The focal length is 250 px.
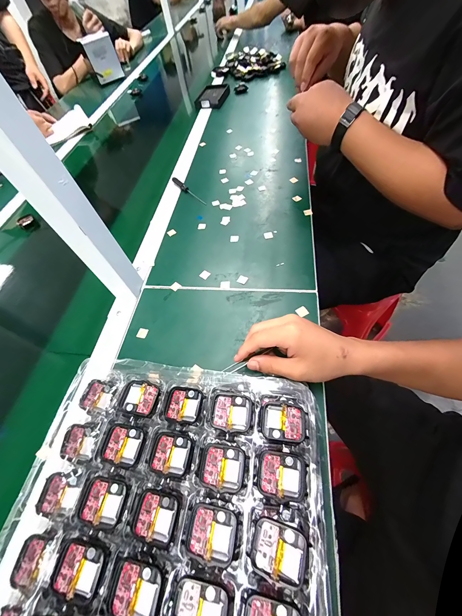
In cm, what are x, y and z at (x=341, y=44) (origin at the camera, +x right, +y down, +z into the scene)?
(23.2, -55.2, 52.0)

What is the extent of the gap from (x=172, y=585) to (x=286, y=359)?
0.22 meters

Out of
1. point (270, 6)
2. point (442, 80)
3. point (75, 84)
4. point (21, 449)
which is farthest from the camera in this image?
point (75, 84)

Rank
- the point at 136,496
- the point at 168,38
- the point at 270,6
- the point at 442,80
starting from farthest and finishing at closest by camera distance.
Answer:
the point at 168,38 → the point at 270,6 → the point at 442,80 → the point at 136,496

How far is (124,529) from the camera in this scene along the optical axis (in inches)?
9.04

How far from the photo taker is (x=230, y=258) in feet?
1.52

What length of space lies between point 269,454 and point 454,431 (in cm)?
38.0

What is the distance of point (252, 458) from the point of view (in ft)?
0.80

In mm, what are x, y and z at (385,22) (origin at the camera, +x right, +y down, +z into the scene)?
(270, -499, 434)

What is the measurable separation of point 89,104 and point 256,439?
1818mm

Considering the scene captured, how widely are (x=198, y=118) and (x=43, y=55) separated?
1.16 metres

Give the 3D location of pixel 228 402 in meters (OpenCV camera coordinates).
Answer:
(-0.003, 0.104, 0.273)

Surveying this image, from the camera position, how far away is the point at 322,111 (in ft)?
1.42

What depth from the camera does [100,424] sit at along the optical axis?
0.29 m

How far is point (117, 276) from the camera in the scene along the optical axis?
15.05 inches

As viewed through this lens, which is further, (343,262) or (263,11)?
(263,11)

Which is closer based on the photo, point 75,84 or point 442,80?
point 442,80

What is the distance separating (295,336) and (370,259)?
40.3 centimetres

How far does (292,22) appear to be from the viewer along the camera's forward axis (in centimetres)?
121.5

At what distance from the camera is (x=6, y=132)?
220 mm

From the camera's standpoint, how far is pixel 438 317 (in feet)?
4.00

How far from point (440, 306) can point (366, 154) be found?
1.14m

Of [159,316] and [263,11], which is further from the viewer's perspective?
[263,11]
